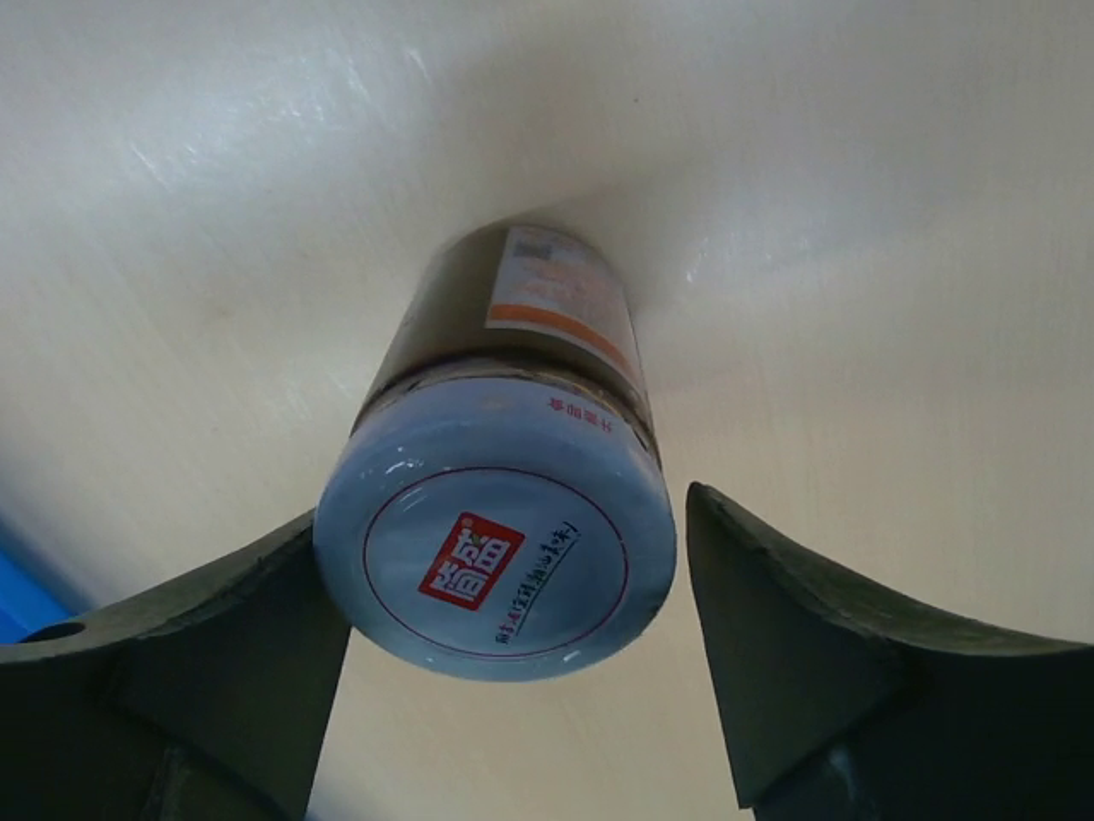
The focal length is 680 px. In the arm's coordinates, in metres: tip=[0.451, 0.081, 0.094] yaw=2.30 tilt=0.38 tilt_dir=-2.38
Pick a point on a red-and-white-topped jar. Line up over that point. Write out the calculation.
Red-and-white-topped jar: at (496, 551)
Going straight down, the gripper lands at: (526, 502)
Gap right in the image ~ -0.003 m
Gap up in the image ~ 0.021 m, ignoring height (the point only appears below the landing spot because of the viewpoint)
Image right, in the arm's axes = (cos(yaw), sin(yaw)) = (cos(2.30), sin(2.30)) = (-0.666, 0.746)
Image up, in the arm's axes = (-sin(yaw), cos(yaw)) = (-0.746, -0.666)
Move = gap right * image right + gap up * image up = -0.003 * (-0.666, 0.746) + 0.021 * (-0.746, -0.666) = (-0.014, -0.016) m
Goal = tip + move = (0.451, 0.081) + (-0.014, -0.016) = (0.437, 0.065) m
Length of the move = sqrt((-0.014)**2 + (-0.016)**2) = 0.021 m
Lined up before the move (within 0.02 m)? 0.021 >= 0.02, so no
